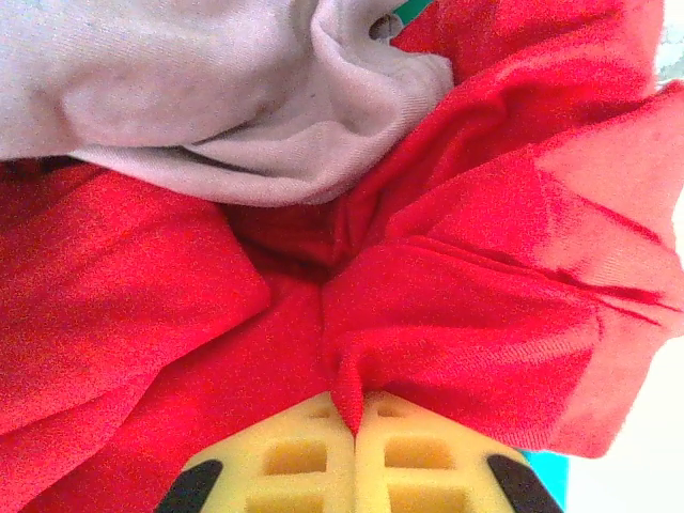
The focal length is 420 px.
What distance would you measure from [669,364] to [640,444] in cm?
4.9

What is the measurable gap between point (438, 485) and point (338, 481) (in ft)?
0.046

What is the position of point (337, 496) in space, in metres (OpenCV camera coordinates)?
(-0.001, 0.032, 0.055)

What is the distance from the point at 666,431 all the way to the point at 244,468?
0.274 m

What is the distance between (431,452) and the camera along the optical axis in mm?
70

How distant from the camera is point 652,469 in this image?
231 mm

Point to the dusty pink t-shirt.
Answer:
[192,96]

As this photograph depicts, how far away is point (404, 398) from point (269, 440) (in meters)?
0.033

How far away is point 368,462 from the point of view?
6.2 centimetres

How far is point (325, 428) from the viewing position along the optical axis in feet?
0.239

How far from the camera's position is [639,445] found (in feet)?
0.753

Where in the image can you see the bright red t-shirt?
(481,299)

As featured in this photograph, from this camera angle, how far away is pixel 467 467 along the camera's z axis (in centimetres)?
6.0

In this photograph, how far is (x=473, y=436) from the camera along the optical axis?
0.069m

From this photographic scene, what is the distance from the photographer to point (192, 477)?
59mm

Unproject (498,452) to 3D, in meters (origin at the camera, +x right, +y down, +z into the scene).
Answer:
(0.023, 0.030, 0.063)
